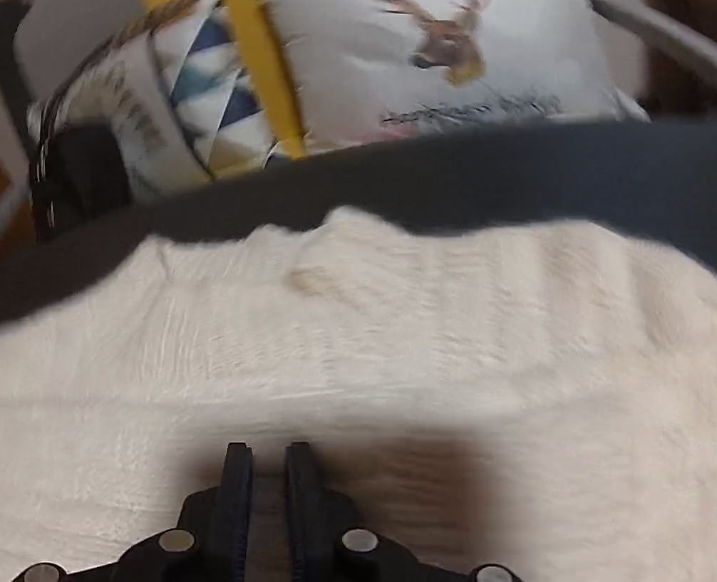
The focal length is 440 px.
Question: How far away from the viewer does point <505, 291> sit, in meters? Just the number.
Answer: 0.178

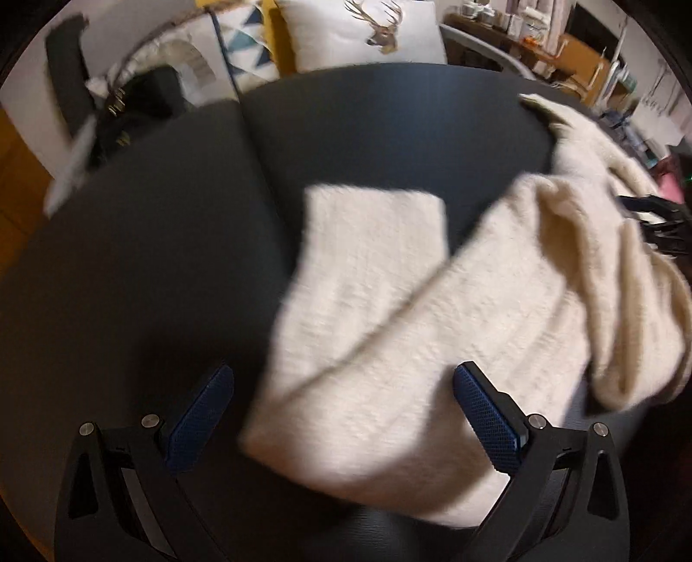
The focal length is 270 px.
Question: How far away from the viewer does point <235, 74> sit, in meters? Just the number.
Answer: 0.457

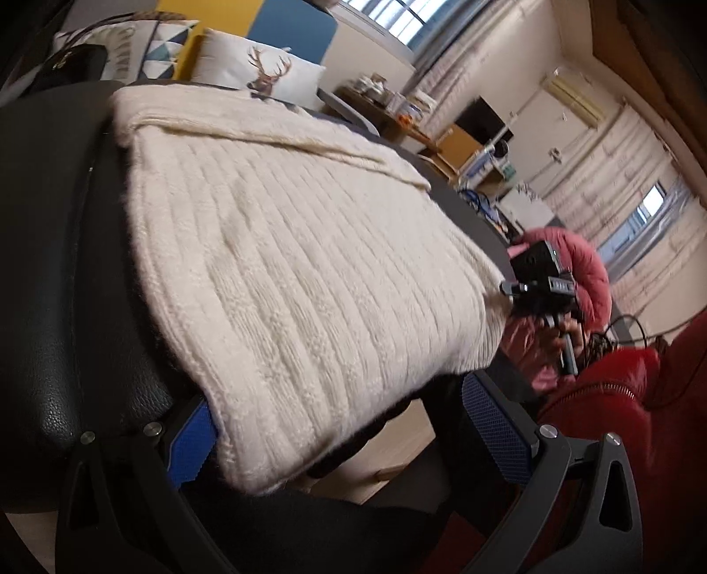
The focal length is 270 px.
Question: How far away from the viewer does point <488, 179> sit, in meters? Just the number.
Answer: 2.380

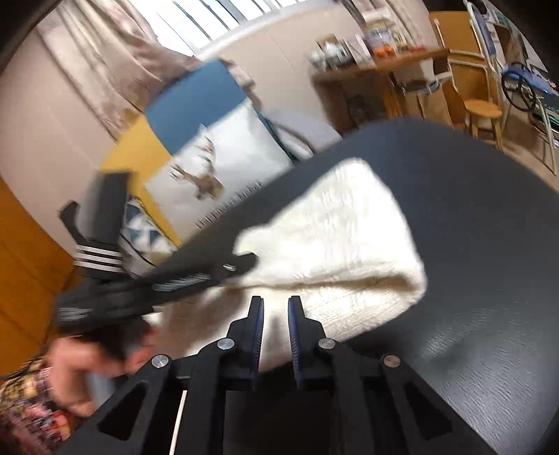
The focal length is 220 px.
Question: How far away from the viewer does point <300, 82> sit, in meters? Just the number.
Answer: 0.873

